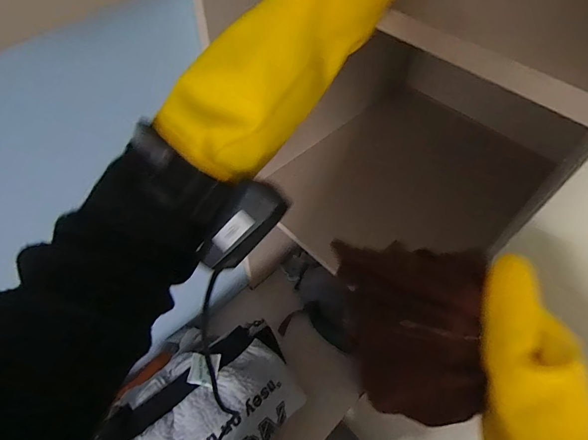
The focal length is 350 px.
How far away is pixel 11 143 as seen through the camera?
39.6 centimetres

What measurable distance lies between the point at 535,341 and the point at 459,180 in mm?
636

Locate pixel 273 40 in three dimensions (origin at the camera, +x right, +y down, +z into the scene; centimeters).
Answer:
(-1.2, -10.5, 20.8)

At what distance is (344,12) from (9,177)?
44.2cm

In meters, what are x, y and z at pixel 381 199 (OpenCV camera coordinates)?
(0.205, -0.048, 0.829)

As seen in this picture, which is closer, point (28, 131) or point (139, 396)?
point (28, 131)

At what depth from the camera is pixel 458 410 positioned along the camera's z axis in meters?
0.23

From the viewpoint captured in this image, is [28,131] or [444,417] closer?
[444,417]

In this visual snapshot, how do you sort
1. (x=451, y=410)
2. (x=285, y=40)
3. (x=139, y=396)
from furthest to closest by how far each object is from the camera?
(x=139, y=396), (x=451, y=410), (x=285, y=40)

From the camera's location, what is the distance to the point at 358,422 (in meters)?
1.01

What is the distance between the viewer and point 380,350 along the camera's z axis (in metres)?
0.25

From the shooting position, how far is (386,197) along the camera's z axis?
32.49 inches

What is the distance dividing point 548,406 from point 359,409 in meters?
0.96

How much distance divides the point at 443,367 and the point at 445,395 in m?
0.02

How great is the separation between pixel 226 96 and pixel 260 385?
69.2cm

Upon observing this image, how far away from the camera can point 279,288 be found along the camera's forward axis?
104.0cm

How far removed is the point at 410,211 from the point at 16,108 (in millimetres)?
719

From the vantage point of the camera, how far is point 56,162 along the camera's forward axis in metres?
0.48

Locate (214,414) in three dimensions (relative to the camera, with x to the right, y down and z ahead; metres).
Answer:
(-0.165, 0.402, 0.732)

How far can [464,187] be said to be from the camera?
76.3cm

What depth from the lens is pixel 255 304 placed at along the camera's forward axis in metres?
0.99

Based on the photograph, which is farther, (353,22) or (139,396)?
(139,396)

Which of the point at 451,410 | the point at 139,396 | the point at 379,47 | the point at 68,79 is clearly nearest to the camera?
the point at 451,410
